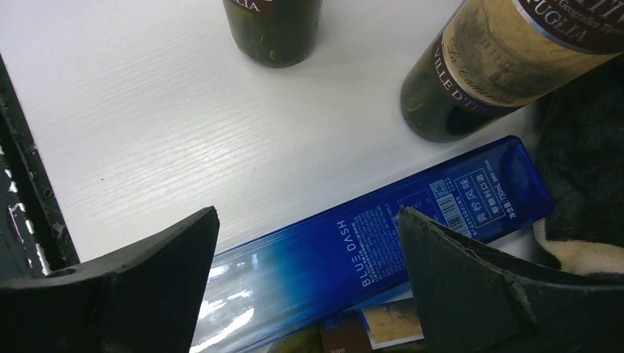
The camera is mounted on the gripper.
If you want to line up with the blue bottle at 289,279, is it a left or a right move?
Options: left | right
left
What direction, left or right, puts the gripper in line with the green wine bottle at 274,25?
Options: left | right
left
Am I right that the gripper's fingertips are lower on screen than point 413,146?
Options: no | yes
yes
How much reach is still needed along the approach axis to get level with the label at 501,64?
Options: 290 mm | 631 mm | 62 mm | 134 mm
62 mm
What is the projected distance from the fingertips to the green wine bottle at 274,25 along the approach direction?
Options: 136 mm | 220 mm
136 mm
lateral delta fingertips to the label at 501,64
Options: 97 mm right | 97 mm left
97 mm right
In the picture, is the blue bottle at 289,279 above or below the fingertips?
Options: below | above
below
